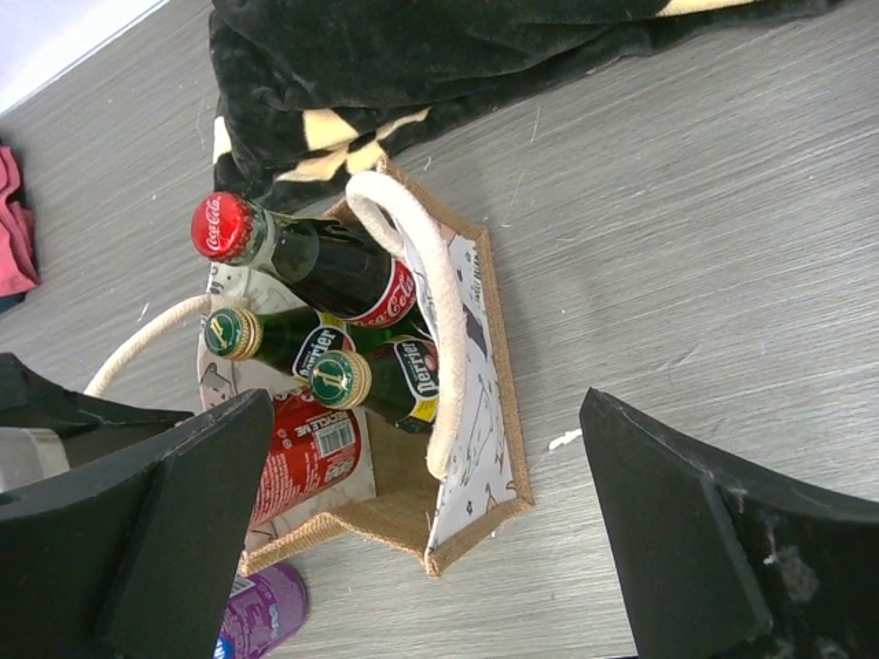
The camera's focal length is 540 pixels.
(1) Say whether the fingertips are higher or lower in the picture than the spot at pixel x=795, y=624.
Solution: Higher
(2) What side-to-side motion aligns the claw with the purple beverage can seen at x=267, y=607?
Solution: Left: 12.6 cm
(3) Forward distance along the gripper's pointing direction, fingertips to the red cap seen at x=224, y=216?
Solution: 8.4 cm
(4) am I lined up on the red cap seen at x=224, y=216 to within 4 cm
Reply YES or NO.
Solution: NO
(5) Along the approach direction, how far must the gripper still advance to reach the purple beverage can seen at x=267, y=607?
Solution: 2.3 cm
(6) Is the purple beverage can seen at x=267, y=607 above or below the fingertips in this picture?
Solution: Below
